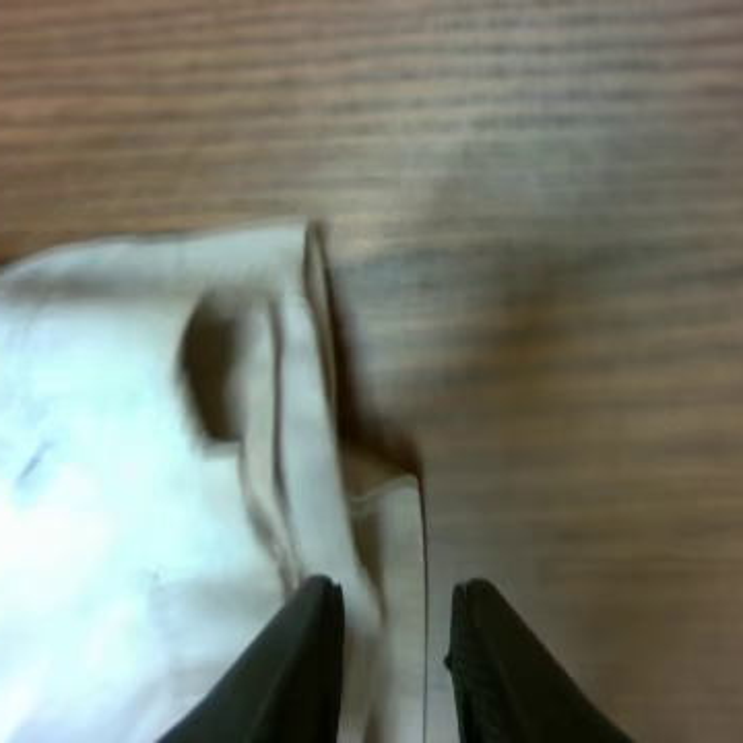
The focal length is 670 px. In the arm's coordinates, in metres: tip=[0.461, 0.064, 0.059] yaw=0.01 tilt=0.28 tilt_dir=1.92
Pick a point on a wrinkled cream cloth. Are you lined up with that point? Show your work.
Wrinkled cream cloth: at (54, 488)
Going straight down, the gripper lands at: (421, 475)
Error right in the image ≈ -0.088 m
Error up in the image ≈ -0.004 m
Image right, in the arm's axes = (cos(yaw), sin(yaw)) = (cos(0.01), sin(0.01)) = (1.000, 0.010)
Image up, in the arm's axes = (-sin(yaw), cos(yaw)) = (-0.010, 1.000)
Move = error right * image right + error up * image up = -0.088 * (1.000, 0.010) + (-0.004) * (-0.010, 1.000) = (-0.088, -0.005) m
New position = tip + move = (0.461, 0.064) + (-0.088, -0.005) = (0.373, 0.059) m
Distance to move = sqrt((-0.088)^2 + (-0.005)^2) = 0.088 m
Lined up (within 0.02 m)? 0.088 >= 0.02, so no
